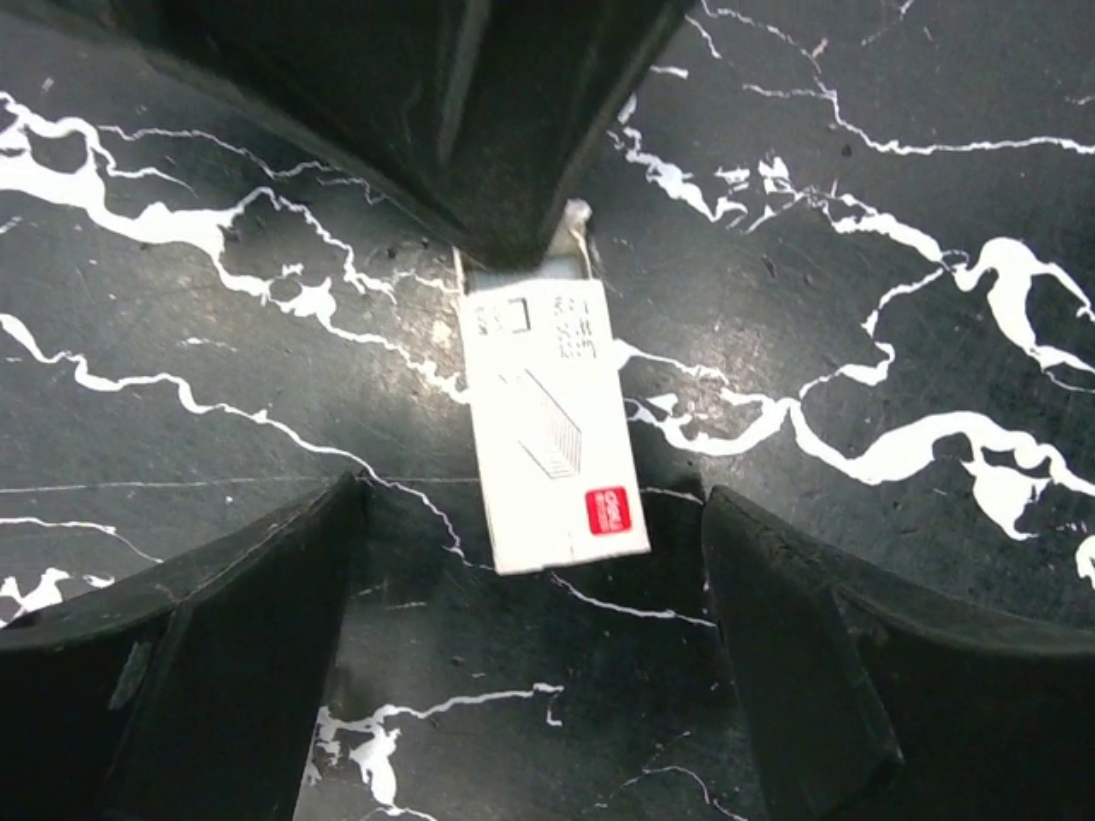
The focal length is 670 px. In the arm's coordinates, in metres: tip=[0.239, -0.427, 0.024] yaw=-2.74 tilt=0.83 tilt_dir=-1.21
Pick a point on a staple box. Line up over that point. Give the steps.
Staple box: at (551, 428)
Going straight down, the gripper lands at: (526, 499)
Error right in the image ≈ 0.005 m
Error up in the image ≈ 0.016 m
Image right, in the arm's axes = (cos(yaw), sin(yaw)) = (cos(-2.74), sin(-2.74)) = (-0.920, -0.391)
Image up, in the arm's axes = (-sin(yaw), cos(yaw)) = (0.391, -0.920)
Move = error right × image right + error up × image up = 0.005 × (-0.920, -0.391) + 0.016 × (0.391, -0.920) = (0.002, -0.017) m
Target = tip + move = (0.239, -0.427) + (0.002, -0.017) = (0.241, -0.444) m
Distance to move = √(0.002² + (-0.017)²) = 0.017 m
Lined up before moving (within 0.02 m)? 0.017 < 0.02, so yes
